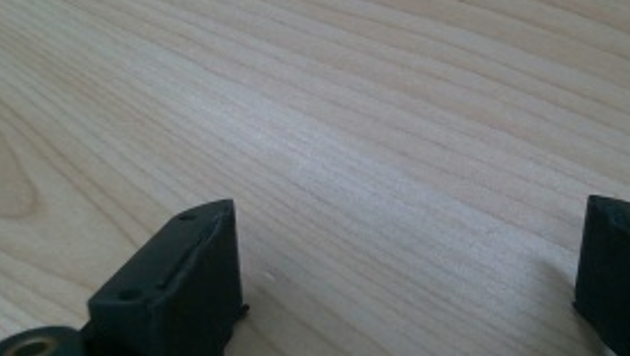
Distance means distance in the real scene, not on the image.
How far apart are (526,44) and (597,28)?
0.023 metres

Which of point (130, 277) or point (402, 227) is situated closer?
point (130, 277)

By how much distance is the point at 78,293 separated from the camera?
0.111 meters

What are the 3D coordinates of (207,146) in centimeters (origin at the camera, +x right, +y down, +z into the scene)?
(-2.7, -0.8, 12.9)

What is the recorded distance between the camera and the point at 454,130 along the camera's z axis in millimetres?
124

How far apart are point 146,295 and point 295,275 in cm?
5.0

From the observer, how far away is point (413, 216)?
0.369 feet

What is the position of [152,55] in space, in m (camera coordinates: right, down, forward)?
(-0.046, -0.035, 0.148)

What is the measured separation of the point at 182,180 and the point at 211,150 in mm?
11

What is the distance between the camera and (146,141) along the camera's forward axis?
5.17 inches

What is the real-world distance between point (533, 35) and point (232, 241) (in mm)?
109

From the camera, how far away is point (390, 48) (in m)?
0.141

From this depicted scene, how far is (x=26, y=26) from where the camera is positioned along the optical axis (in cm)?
15.9

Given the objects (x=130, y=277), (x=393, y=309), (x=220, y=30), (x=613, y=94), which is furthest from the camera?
(x=220, y=30)

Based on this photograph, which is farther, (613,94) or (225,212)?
(613,94)

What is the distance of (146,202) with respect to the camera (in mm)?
122

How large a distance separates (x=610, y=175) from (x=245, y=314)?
0.301ft

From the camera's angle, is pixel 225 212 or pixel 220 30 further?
pixel 220 30

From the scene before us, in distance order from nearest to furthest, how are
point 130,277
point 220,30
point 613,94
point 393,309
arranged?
point 130,277, point 393,309, point 613,94, point 220,30

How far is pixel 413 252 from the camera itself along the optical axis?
0.108m

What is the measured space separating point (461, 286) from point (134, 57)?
110mm

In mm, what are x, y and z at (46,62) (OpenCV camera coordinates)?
(-76, -33, 149)

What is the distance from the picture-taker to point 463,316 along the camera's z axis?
100 mm
